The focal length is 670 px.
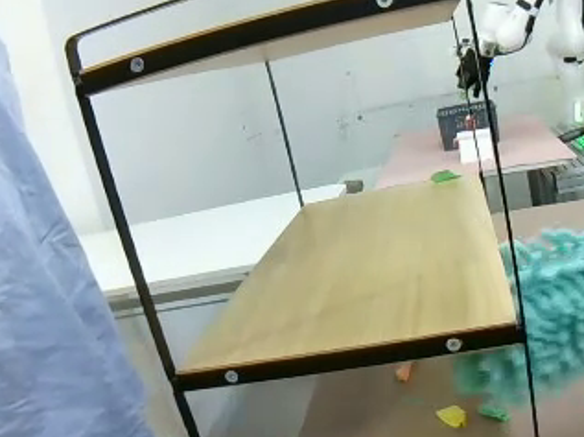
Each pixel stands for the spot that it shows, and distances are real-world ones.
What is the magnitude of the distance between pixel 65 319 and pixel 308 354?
0.334 metres

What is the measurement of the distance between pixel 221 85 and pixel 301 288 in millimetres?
3034

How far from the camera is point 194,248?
1440mm

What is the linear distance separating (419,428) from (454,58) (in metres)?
3.283

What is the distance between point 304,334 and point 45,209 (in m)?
0.385

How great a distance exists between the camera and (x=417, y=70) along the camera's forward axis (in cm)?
360.1

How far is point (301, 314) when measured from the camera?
0.423 metres

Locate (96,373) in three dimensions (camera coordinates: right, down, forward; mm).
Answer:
(-195, 149, 629)

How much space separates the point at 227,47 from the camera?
1.080 feet

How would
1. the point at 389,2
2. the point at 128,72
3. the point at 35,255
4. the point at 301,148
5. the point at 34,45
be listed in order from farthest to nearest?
the point at 301,148, the point at 34,45, the point at 35,255, the point at 128,72, the point at 389,2

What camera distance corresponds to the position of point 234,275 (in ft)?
3.988

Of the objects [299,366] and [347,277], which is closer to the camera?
[299,366]

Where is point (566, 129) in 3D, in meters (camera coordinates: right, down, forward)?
(1.090, -0.373, 2.506)

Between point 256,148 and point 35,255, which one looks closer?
point 35,255

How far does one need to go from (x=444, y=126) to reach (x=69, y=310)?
1.871 m

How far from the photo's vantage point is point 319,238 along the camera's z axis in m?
0.591

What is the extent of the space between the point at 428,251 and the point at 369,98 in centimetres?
329.2

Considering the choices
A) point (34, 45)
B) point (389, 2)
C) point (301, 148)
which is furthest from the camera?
point (301, 148)

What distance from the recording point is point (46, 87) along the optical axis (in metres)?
1.978

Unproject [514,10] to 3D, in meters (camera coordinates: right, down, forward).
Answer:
(0.681, -0.662, 1.936)

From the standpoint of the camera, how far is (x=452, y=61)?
11.672ft

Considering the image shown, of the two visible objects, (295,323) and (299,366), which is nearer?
(299,366)

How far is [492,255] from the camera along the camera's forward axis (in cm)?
43.9
